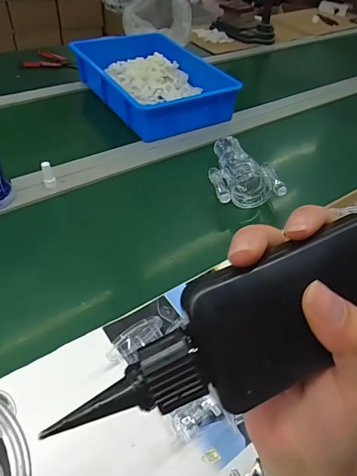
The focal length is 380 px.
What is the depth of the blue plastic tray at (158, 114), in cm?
99.0
